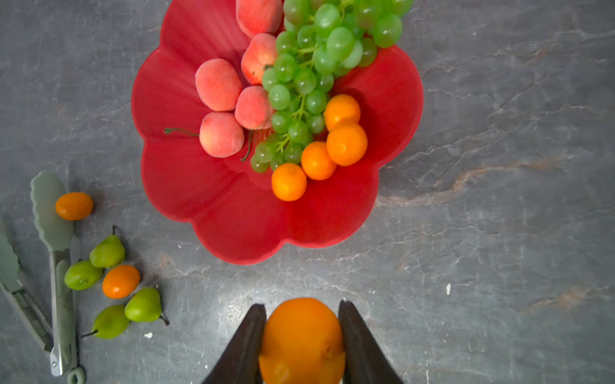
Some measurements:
What distance separates the red scalloped fruit bowl seen at (x=233, y=216) from the camera? Report lengths in inches. Reply in plain English.
From the lens, the red scalloped fruit bowl seen at (x=233, y=216) is about 8.0 in away.
Pixel (x=352, y=62) is how far from the camera? Report lengths in inches. Reply in plain English.
Pixel (x=352, y=62) lies at roughly 6.2 in from the camera.
how far away is pixel (x=169, y=258) from the camera in this shot
Report lengths in inches. Reply in plain English.
Pixel (x=169, y=258) lies at roughly 9.9 in from the camera.
